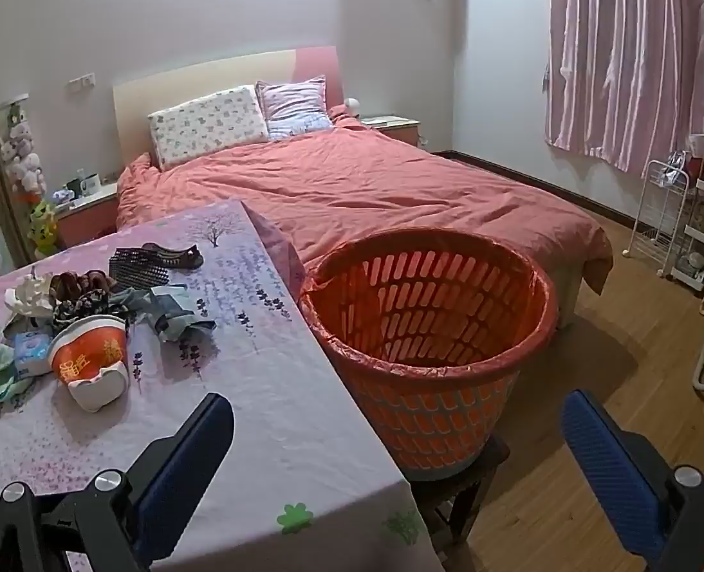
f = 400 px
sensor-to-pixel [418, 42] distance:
267cm
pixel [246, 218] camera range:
59cm
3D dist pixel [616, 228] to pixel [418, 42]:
203cm
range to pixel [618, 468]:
7cm
